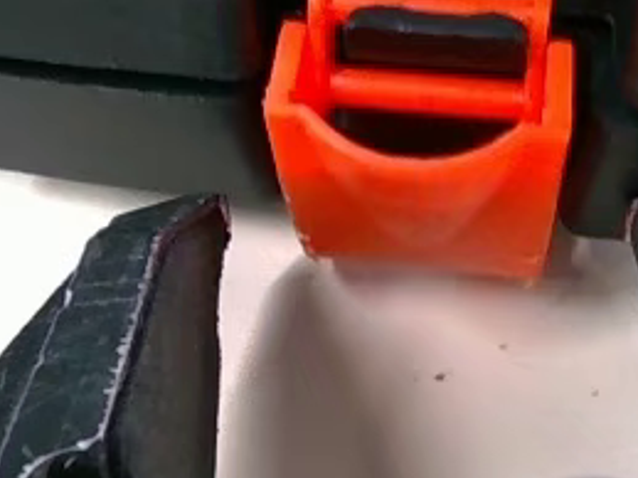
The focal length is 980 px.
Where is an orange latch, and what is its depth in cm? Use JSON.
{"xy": [476, 208], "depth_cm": 9.6}
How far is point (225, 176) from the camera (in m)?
0.116
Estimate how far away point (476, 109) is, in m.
0.091
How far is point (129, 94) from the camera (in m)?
0.101
